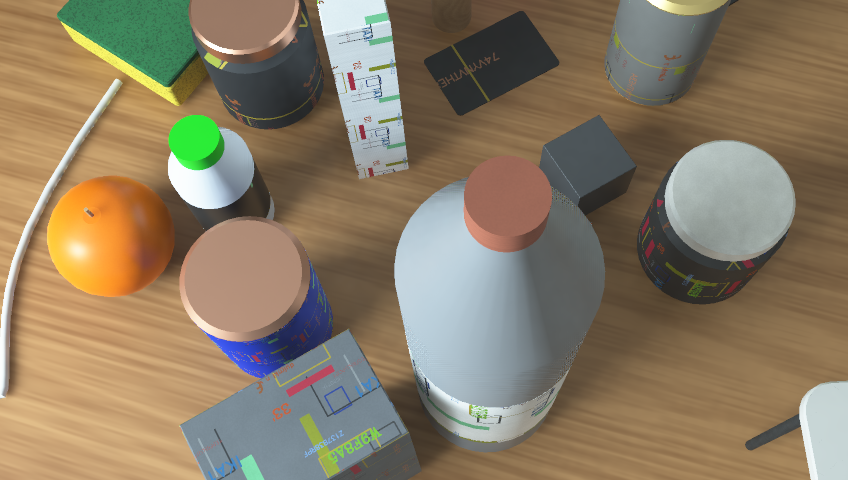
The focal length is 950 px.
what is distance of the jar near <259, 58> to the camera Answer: 24 inches
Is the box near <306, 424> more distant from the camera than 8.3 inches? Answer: Yes
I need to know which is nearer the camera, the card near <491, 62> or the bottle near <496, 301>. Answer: The bottle
